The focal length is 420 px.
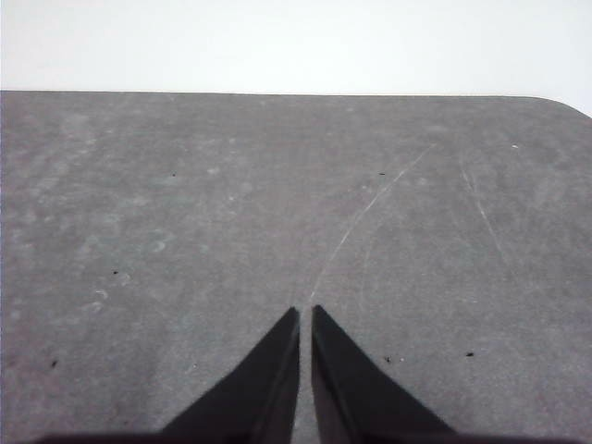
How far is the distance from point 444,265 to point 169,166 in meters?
0.305

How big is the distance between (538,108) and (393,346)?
60.6cm

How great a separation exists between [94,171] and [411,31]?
1.676ft

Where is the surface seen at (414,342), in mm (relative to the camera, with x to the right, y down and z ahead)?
(72, 79, 271)

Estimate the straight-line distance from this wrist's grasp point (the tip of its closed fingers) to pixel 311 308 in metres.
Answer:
0.172

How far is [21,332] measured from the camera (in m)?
0.263

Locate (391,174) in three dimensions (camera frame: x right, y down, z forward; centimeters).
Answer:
(10.0, -5.2, 47.1)

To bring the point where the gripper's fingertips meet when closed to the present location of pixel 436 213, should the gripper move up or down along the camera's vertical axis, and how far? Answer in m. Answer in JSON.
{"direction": "up", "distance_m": 0.037}

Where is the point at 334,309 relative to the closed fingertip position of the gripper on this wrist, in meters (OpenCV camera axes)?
(0.021, 0.033, 0.168)

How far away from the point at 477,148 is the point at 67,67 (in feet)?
2.039

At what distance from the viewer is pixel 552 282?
12.83 inches

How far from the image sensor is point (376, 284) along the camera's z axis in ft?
1.033

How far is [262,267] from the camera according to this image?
326mm

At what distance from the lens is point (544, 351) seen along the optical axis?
270mm

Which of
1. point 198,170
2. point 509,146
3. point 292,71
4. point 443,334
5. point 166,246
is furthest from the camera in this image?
point 292,71

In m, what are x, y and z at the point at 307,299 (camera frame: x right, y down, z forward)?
(0.003, 0.057, 0.299)

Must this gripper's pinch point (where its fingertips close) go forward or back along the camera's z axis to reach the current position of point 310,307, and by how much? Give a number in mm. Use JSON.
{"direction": "forward", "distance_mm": 169}

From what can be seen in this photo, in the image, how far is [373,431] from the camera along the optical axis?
66 mm

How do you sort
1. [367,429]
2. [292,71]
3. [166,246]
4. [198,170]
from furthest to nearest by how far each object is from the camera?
[292,71] > [198,170] > [166,246] > [367,429]

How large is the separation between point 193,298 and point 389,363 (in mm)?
140

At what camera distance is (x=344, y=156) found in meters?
0.505

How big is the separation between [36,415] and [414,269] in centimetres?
26.3

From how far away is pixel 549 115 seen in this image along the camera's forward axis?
26.42 inches

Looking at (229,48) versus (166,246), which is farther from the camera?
(229,48)

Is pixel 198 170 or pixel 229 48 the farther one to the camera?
pixel 229 48

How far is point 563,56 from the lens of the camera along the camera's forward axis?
0.697 m

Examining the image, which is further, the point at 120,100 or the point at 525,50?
the point at 525,50
